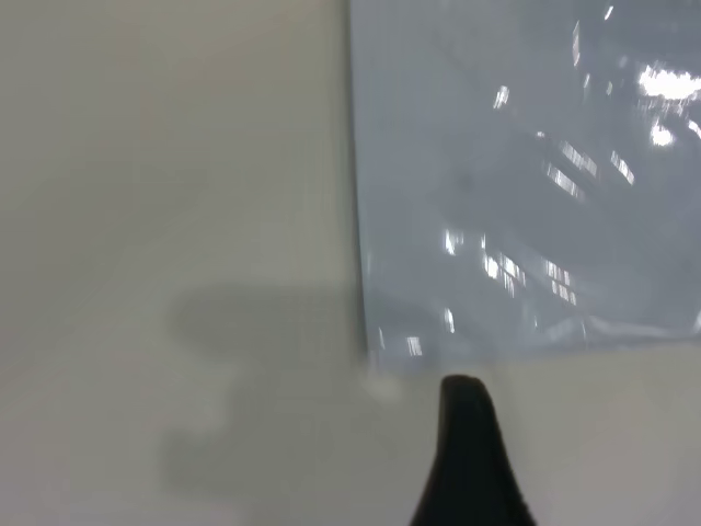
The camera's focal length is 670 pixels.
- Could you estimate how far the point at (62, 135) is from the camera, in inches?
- The camera is 12.3 inches from the point at (62, 135).
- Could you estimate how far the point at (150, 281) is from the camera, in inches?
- The camera is 12.2 inches from the point at (150, 281).
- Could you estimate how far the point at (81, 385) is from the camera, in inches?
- The camera is 12.0 inches from the point at (81, 385).
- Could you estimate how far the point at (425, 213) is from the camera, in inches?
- The camera is 12.7 inches from the point at (425, 213).
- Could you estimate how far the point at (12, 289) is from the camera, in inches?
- The camera is 11.9 inches from the point at (12, 289).
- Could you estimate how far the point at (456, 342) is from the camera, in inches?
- The camera is 12.7 inches from the point at (456, 342).
